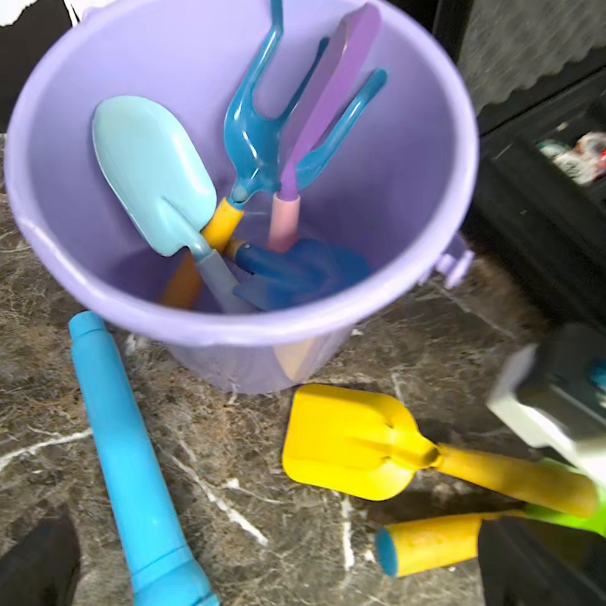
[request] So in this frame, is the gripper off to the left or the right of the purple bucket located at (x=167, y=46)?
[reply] right
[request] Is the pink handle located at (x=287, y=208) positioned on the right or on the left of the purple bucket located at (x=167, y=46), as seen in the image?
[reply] right
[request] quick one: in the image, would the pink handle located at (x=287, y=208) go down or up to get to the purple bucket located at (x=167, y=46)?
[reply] up
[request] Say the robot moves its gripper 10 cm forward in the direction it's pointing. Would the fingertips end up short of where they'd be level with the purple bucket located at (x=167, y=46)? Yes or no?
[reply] yes
